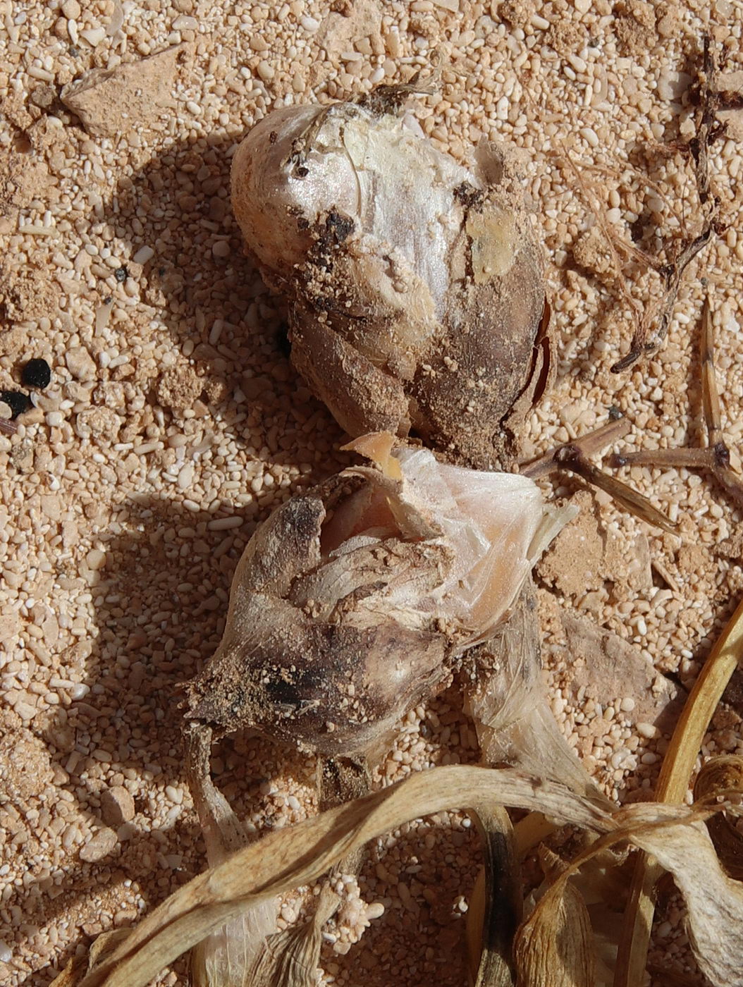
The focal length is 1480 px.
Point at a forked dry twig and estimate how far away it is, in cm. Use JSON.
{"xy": [706, 201], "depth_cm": 12.4}
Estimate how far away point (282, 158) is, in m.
0.107
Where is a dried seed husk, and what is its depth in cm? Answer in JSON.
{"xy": [368, 597], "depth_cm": 10.4}
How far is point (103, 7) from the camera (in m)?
0.120
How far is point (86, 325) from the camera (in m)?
0.119
